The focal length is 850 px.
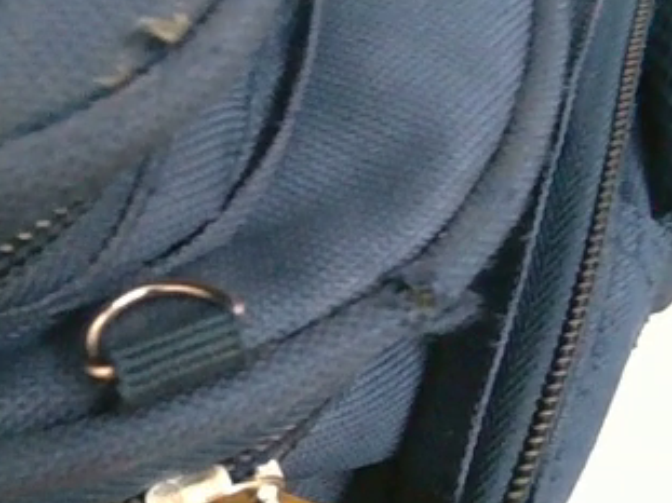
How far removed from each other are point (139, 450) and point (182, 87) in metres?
0.030

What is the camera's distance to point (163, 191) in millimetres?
71

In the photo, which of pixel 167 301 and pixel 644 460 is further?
pixel 644 460

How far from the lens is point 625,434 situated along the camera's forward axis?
177mm

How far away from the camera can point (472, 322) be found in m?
0.096

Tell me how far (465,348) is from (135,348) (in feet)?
0.136

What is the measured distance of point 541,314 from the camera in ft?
0.329

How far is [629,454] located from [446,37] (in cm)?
11.4

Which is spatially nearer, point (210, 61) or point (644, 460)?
point (210, 61)

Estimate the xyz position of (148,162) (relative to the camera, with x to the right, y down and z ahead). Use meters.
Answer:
(-0.016, -0.007, 0.070)

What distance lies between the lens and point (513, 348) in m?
0.099

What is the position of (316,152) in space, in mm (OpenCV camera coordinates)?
(-2, -9, 81)

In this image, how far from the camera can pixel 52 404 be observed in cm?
6.7

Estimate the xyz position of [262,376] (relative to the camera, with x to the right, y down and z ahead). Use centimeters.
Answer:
(-0.7, 1.1, 7.4)

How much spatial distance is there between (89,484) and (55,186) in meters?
0.025

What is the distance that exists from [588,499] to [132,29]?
133 millimetres

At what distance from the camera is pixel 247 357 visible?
7.4 centimetres

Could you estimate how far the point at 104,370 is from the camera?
0.068m

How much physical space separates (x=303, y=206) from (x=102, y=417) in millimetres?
26

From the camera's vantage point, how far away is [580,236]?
0.339ft
